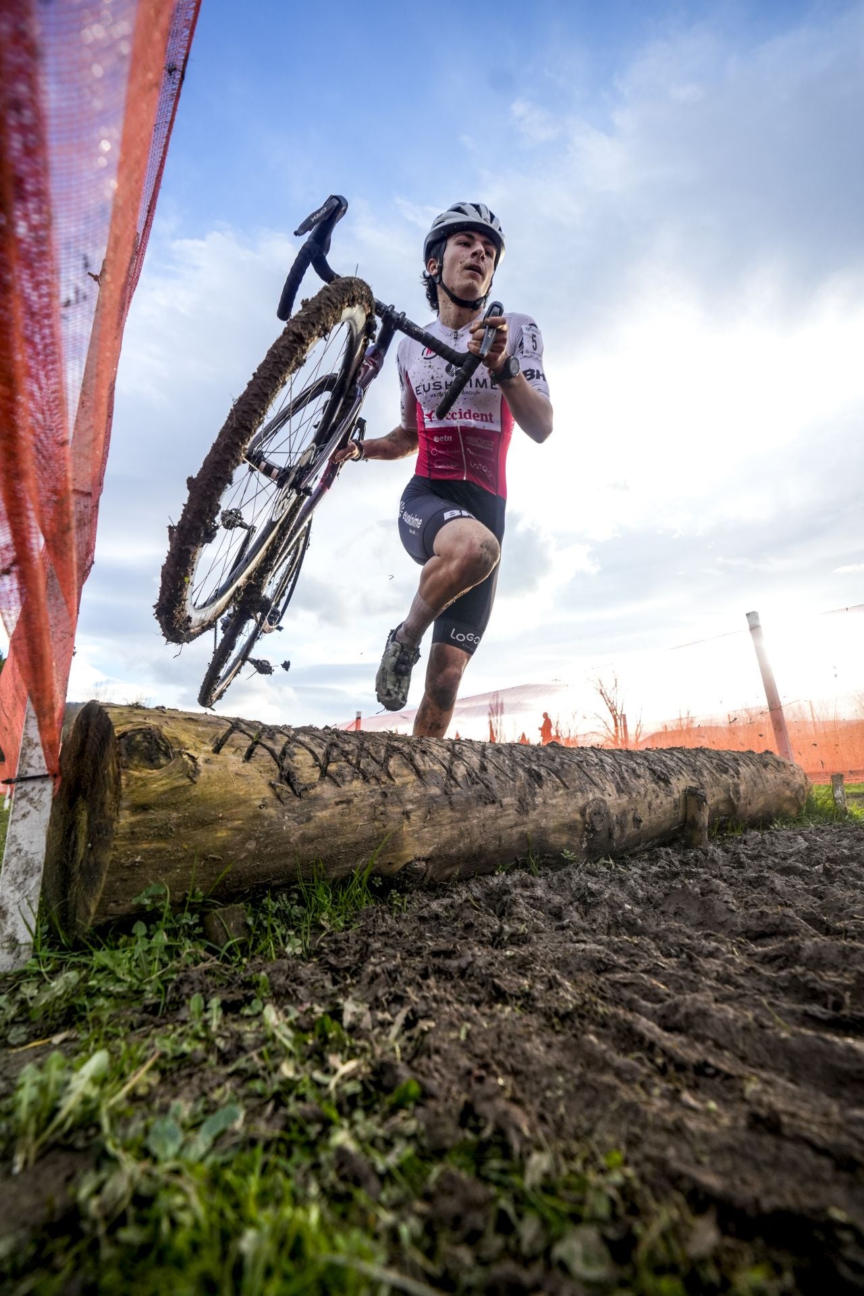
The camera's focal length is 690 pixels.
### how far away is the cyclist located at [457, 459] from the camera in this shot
~214.6 cm

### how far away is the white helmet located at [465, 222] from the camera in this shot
~211.9 cm

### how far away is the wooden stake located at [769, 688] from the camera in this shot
~445.9 cm

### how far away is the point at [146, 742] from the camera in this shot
~105.1 cm

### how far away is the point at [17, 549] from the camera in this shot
~97.4 cm

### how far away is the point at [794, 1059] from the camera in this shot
~77.4 cm

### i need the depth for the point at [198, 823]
~107.0 cm

